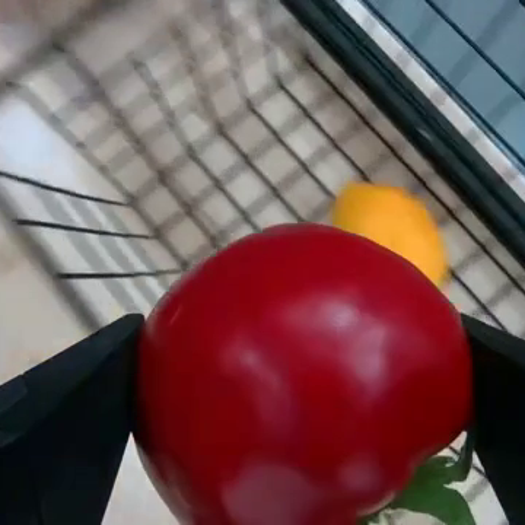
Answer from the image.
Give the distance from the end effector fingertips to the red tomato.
Distance from the claw tips to the red tomato is estimated at 36 millimeters.
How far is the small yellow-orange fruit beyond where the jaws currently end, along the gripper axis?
Measured along the approach axis, the fingertips are short of the small yellow-orange fruit by 141 millimeters.
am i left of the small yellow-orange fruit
Yes
